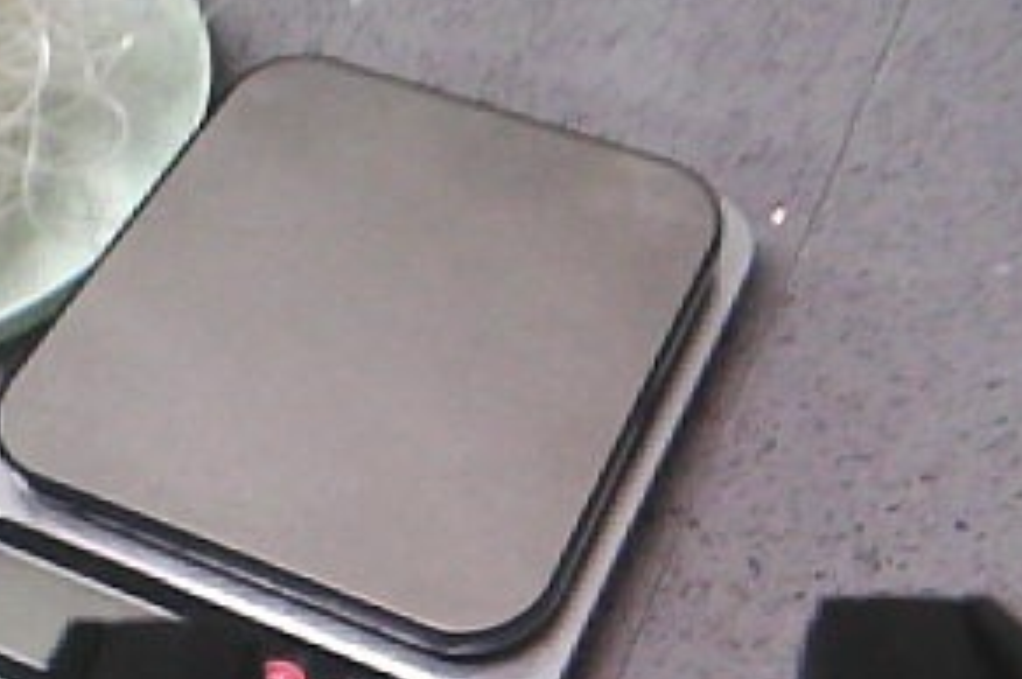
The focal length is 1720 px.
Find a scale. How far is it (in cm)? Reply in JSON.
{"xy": [351, 411], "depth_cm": 38.5}
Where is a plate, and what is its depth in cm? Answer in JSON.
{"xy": [33, 264], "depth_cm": 43.2}
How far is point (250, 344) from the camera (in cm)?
39.7
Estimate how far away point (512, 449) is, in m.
0.378
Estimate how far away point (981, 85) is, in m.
0.499
